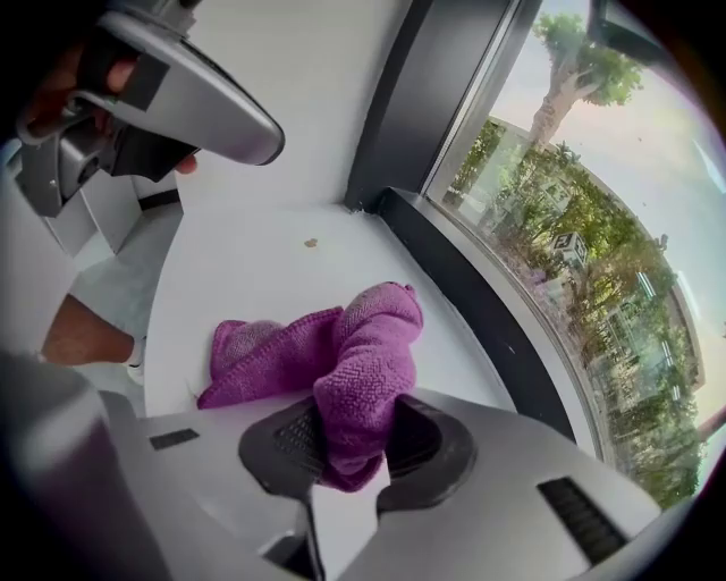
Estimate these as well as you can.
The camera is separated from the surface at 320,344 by 0.110m.
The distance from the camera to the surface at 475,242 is 0.215m.
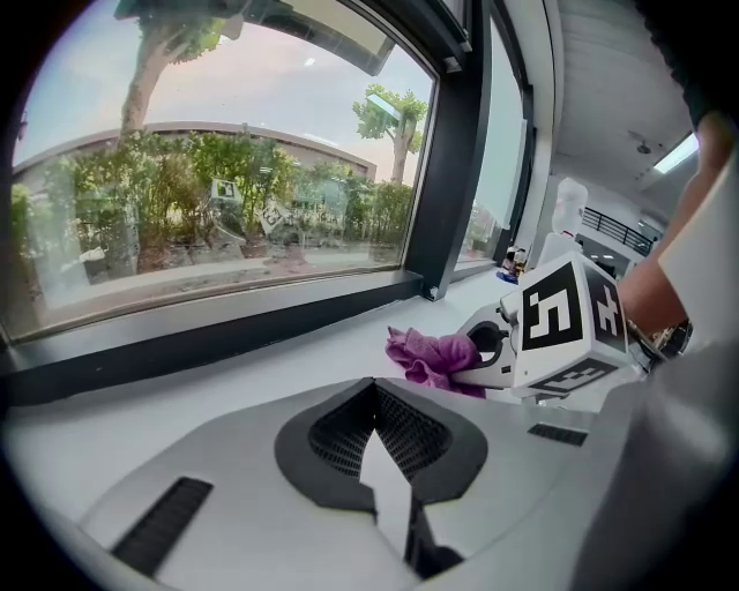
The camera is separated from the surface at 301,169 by 0.232m.
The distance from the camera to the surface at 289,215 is 0.252m.
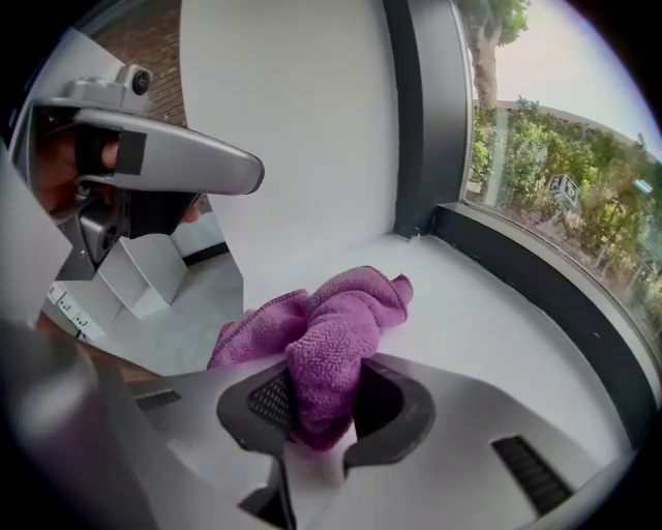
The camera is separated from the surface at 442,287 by 0.150m.
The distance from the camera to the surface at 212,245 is 1.109m.
